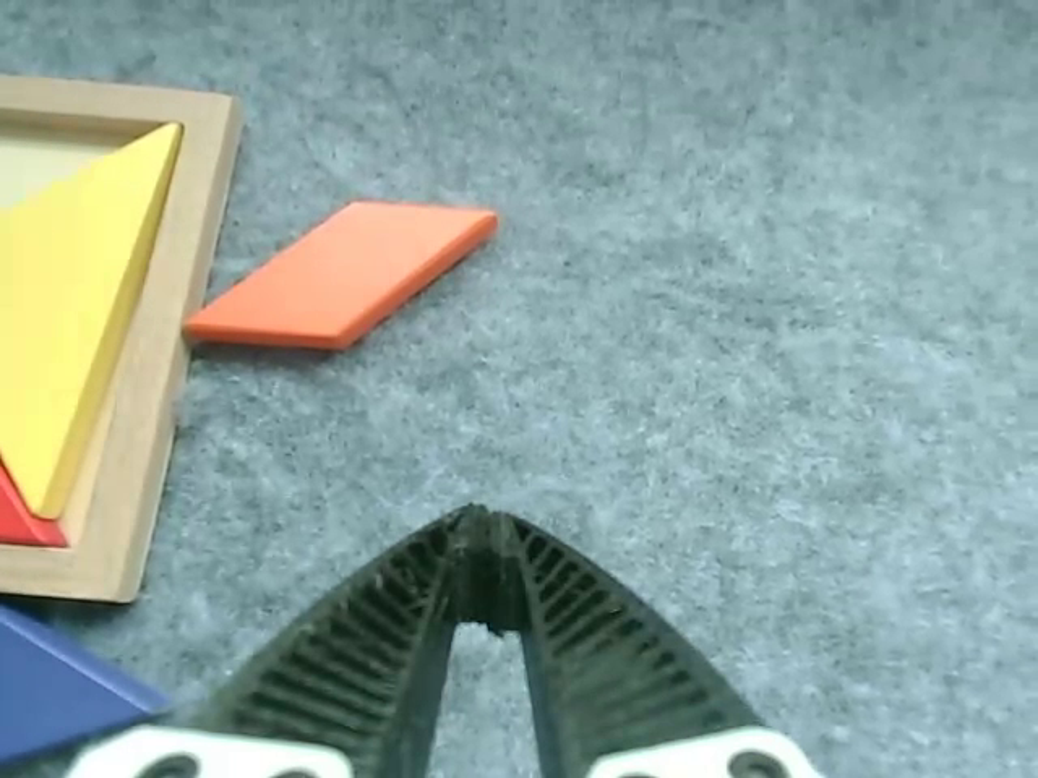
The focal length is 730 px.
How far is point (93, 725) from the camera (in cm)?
13.9
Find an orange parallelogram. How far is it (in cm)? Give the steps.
Location: (341, 268)
Edge pixels: (311, 231), (377, 325)
Size in the image = sqrt((377 - 311)^2 + (325 - 231)^2) = 115 px
Real size ≈ 2.7 cm
Depth = focal length * real size / size in the image = 730 * 2.7 / 115 = 17.1 cm
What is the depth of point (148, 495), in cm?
15.6
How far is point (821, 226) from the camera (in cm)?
18.8
